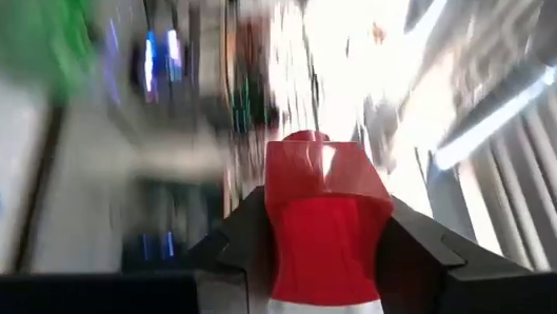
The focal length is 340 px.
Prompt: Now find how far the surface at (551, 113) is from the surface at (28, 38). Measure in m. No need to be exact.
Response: 2.8m

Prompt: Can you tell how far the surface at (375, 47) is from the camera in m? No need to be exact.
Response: 3.6m

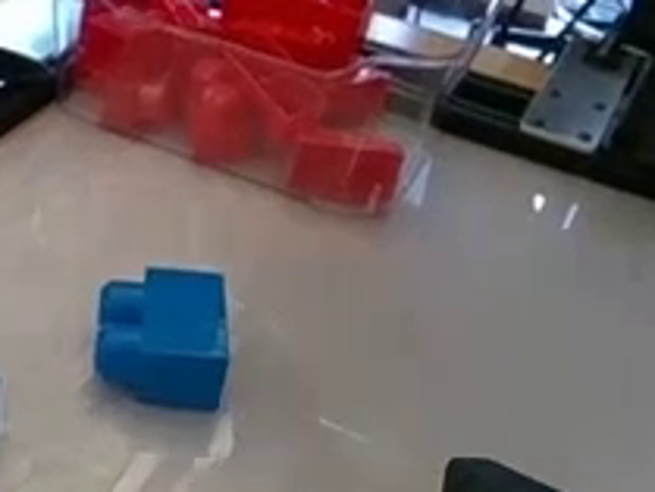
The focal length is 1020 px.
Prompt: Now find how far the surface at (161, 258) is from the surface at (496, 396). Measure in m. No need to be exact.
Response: 0.2m

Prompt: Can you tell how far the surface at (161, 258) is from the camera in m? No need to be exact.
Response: 0.5m

